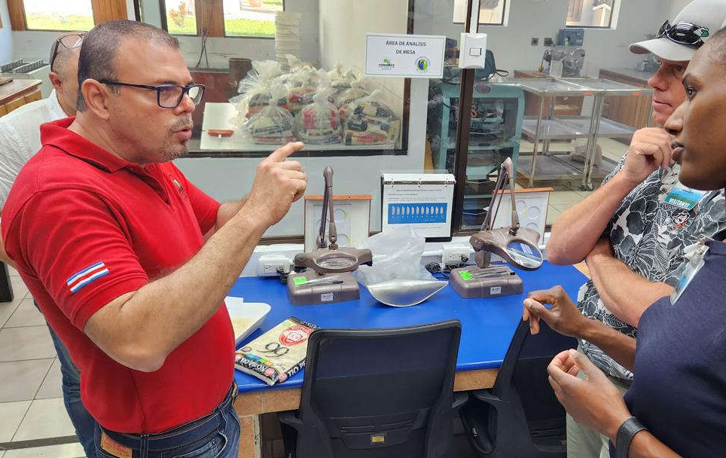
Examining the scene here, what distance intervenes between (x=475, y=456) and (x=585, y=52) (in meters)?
3.18

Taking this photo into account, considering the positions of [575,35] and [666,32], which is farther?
[575,35]

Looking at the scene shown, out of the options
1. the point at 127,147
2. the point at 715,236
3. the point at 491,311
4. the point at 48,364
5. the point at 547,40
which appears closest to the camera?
the point at 715,236

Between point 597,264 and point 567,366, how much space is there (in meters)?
0.44

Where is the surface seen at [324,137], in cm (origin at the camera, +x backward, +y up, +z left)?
(-278, 46, 19)

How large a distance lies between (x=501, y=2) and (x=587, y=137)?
2.07 m

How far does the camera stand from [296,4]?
2684 millimetres

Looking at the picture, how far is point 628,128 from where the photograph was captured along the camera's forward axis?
4.53m

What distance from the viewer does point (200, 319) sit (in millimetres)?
995

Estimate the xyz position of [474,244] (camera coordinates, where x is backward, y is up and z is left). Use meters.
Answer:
(-2.33, -0.07, -0.48)

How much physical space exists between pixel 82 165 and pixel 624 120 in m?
4.59

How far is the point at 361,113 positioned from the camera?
2.76 m

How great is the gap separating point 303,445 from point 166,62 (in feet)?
3.76

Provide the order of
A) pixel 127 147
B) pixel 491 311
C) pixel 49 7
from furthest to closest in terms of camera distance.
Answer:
pixel 49 7
pixel 491 311
pixel 127 147

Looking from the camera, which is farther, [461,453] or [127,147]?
[461,453]

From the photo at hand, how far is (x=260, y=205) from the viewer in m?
1.09

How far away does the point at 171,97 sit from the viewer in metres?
1.15

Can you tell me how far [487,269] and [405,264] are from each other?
36 centimetres

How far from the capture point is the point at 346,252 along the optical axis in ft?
7.01

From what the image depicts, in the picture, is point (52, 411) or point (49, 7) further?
point (49, 7)

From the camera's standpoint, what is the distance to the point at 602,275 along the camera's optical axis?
1322mm

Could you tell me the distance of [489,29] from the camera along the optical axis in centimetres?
300

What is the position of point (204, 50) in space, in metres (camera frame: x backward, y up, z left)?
(-2.67, 0.85, 0.75)
